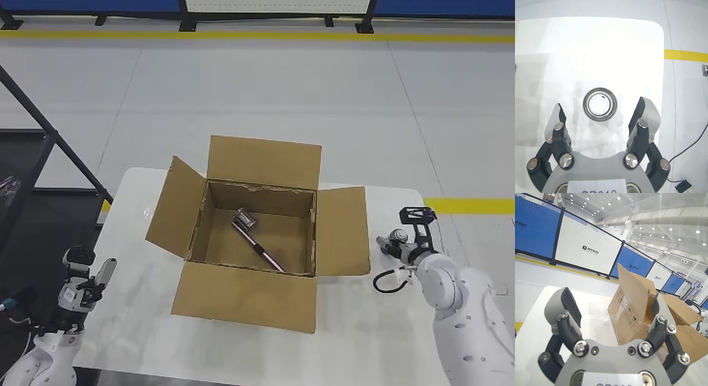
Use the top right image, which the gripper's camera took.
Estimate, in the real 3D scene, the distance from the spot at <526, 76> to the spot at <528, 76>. approx. 6 mm
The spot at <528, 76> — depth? approx. 196 mm
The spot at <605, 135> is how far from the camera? approx. 201 mm
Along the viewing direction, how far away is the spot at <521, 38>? approx. 196 mm
